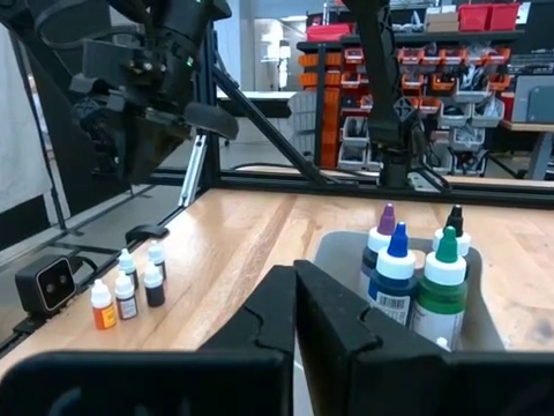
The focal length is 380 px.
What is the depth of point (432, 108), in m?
2.04
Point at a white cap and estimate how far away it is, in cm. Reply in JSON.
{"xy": [154, 277], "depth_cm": 38.4}
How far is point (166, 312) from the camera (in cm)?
38.3
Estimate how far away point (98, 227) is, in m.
2.69
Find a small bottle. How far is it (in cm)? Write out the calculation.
Position in the image: (105, 316)
Opposite edges: (97, 280), (107, 327)
Apparent size = √((107 - 97)² + (327 - 280)²) = 48 px
Physical size ≈ 4.6 cm
Distance from the camera = focal length · physical size / apparent size = 380 · 4.6 / 48 = 36.4 cm
